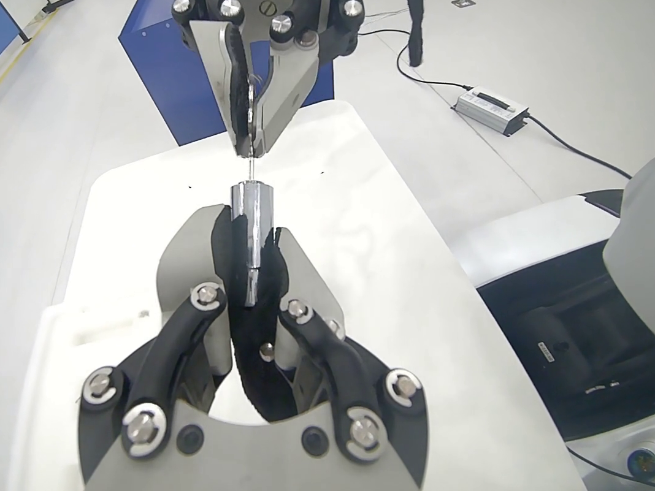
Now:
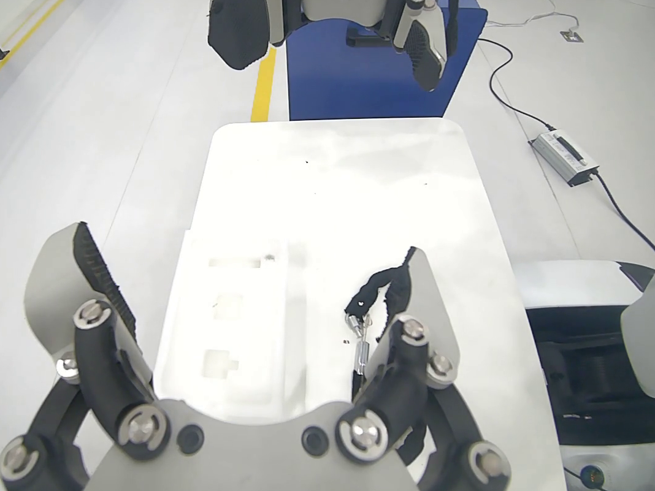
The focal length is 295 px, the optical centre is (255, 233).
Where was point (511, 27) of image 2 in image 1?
[404, 12]
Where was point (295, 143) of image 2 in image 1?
[180, 169]
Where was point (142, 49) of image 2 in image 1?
[63, 127]
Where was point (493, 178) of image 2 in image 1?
[428, 152]
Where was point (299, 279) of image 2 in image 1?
hidden
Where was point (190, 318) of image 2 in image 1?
[52, 423]
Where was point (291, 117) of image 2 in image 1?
[181, 146]
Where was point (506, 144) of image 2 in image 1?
[431, 116]
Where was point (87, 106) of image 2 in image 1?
[14, 195]
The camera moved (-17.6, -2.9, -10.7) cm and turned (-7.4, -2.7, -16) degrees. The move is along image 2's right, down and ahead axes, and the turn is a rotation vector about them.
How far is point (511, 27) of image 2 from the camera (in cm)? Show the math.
In image 1: (404, 12)
Lens distortion: too large to triangulate
Depth by eye ≈ 180.2 cm
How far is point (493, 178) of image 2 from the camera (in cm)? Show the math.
In image 1: (428, 152)
Lens distortion: too large to triangulate
Depth by eye ≈ 126.4 cm
